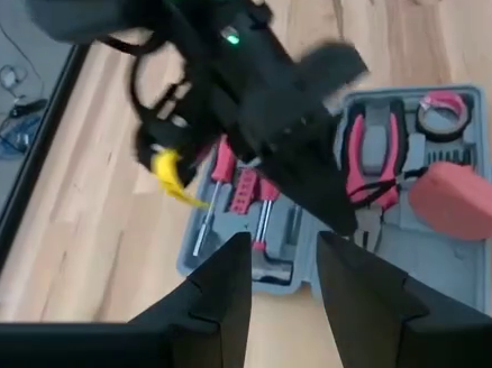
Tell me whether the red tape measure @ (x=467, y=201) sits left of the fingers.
No
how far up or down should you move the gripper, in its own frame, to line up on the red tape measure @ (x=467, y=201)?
Down 36 mm
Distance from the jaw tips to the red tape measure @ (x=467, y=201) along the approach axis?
128 mm
